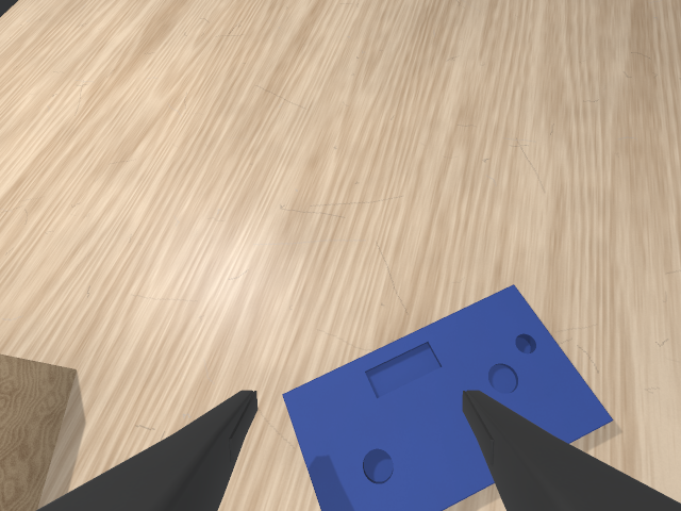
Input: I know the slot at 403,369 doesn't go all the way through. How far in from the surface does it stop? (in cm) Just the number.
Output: 0.4
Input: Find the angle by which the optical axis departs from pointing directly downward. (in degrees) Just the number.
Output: 27
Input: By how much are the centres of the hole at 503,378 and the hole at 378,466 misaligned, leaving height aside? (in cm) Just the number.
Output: 7.0
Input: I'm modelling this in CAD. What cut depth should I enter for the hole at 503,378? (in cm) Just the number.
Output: 0.3
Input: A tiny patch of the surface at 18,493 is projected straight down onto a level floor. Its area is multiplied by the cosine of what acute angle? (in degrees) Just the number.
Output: 90
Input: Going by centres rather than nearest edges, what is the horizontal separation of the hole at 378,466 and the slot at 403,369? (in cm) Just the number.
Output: 4.3
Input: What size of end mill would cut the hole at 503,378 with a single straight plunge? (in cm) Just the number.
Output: 1.3
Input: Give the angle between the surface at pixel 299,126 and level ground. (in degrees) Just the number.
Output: 0
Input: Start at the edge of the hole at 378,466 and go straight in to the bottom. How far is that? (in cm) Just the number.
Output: 0.7
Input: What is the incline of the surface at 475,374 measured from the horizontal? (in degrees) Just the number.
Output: 0
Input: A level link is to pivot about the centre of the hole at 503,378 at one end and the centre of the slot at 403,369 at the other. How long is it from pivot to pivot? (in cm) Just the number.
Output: 4.6
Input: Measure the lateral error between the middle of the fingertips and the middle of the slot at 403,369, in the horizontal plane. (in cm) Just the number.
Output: 2.6
